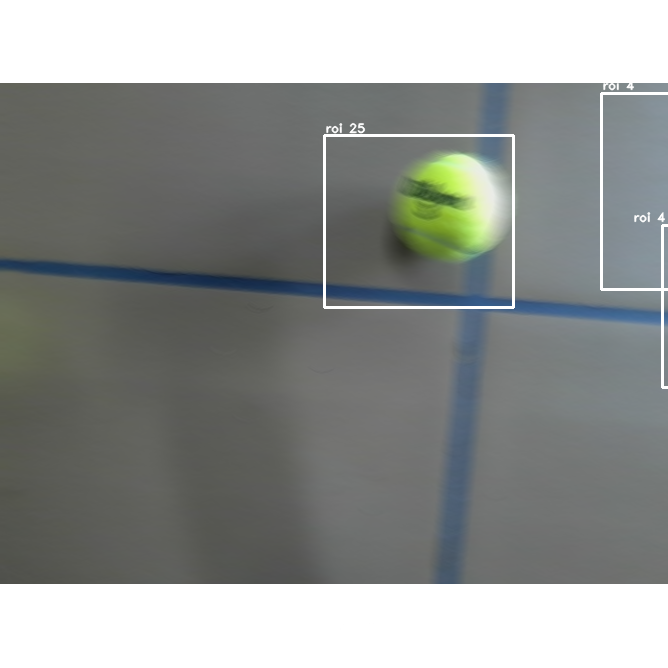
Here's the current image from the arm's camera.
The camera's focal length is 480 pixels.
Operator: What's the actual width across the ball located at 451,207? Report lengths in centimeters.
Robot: 6.5 centimeters or so.
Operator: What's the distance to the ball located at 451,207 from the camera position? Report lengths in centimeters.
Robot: Its depth is about 29.1 centimeters.
